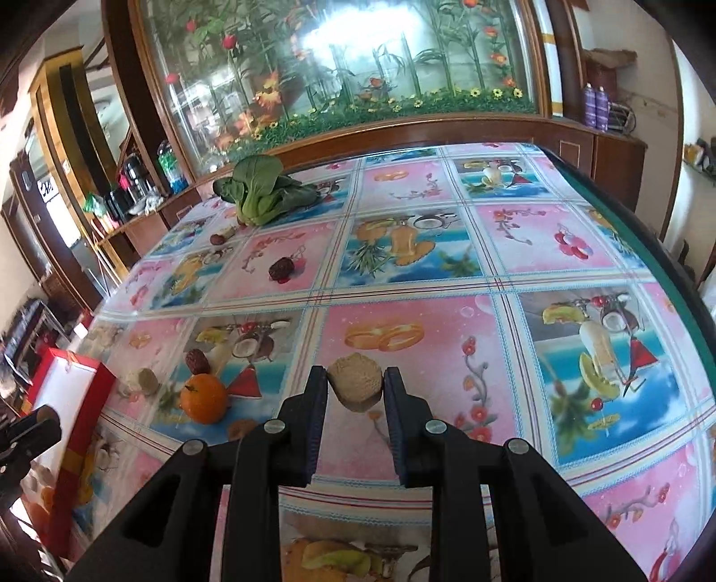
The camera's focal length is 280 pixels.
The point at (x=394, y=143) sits 959 mm from the camera.
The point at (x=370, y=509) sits 102 mm from the camera.
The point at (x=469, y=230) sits 237 mm from the camera.
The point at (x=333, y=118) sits 963 mm from the camera.
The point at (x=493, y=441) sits 110 mm from the camera.
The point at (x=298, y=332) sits 195 mm from the camera.
